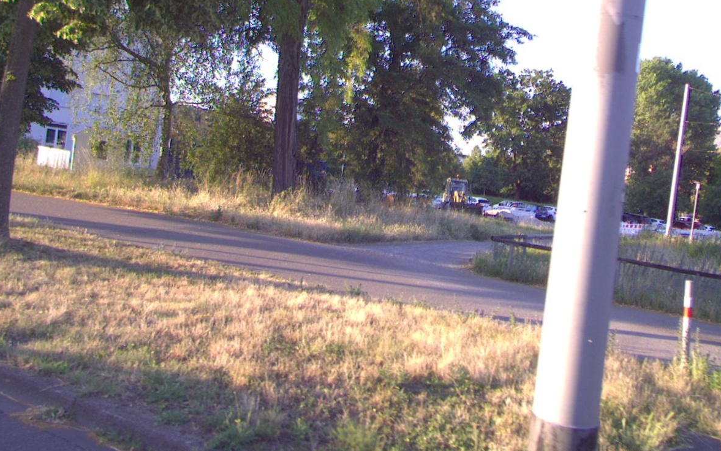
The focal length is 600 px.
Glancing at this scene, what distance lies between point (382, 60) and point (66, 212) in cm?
1288

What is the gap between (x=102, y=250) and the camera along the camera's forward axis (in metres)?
9.41

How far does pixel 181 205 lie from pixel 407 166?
11.6m

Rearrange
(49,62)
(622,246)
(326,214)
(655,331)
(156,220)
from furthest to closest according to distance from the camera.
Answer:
(49,62), (326,214), (156,220), (655,331), (622,246)

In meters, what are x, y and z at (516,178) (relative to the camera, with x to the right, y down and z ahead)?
(17.26, -4.96, 65.67)

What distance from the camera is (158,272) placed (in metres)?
8.27

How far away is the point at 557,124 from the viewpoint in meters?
66.8

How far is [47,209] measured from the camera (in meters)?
13.9

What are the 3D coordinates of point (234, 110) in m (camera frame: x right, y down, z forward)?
(-5.32, -4.70, 25.95)

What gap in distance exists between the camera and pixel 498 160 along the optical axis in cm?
6737

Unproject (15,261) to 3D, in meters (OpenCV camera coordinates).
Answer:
(-4.07, 0.40, 7.54)

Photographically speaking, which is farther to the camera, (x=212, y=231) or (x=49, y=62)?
(x=49, y=62)

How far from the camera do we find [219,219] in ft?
46.8

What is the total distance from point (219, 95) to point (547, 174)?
49.3 meters

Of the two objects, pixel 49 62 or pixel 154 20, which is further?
pixel 49 62

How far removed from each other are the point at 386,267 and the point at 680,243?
15.1 metres

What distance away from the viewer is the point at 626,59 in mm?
2744

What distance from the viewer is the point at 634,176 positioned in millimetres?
2810

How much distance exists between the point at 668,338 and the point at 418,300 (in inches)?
134

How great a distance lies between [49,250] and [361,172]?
16.7 metres

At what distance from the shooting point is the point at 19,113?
796 cm

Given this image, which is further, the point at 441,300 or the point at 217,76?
the point at 217,76

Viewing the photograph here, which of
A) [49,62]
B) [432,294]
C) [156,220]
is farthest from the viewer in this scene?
[49,62]
